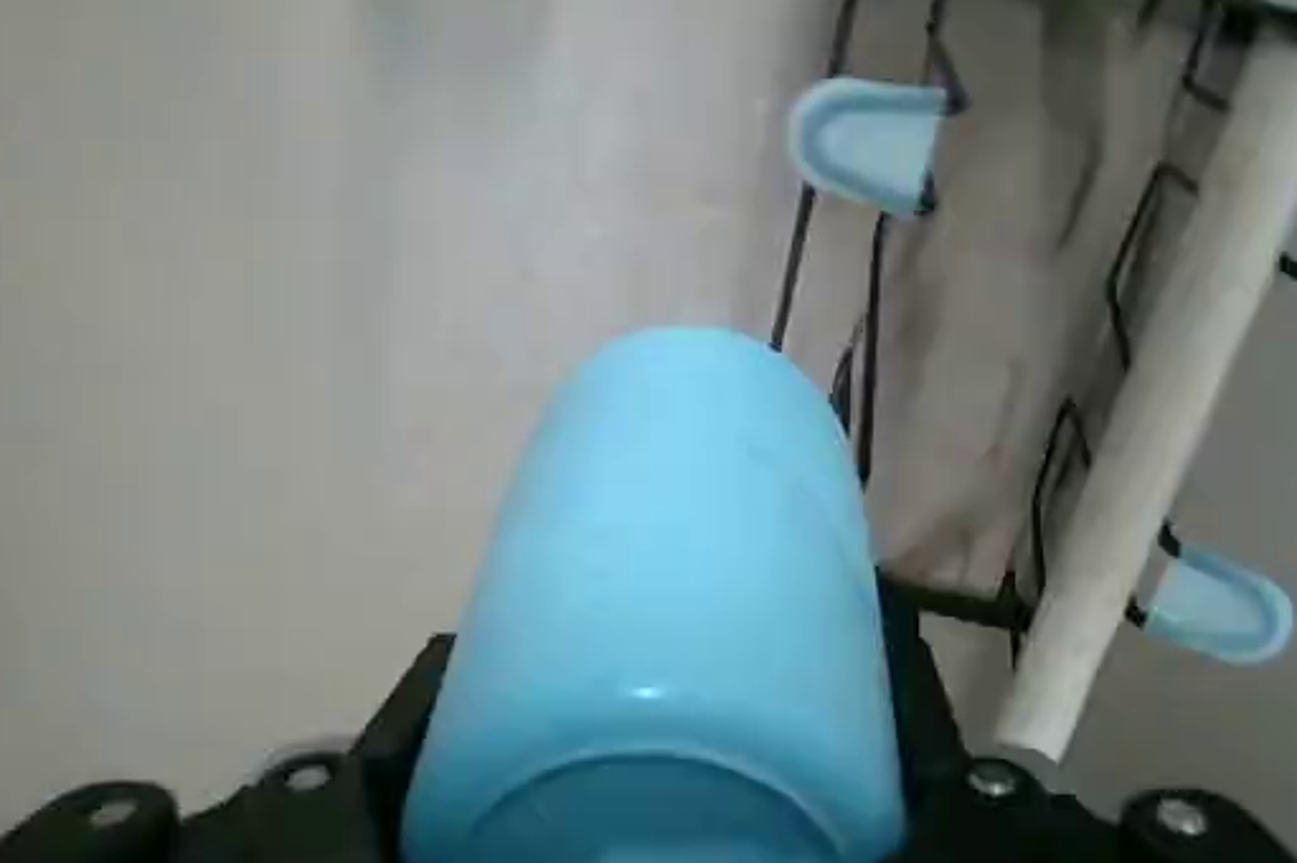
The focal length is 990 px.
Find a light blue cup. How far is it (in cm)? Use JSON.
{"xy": [661, 760], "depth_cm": 9.5}
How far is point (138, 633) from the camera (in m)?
0.420
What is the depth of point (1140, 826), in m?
0.096
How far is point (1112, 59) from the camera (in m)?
0.302
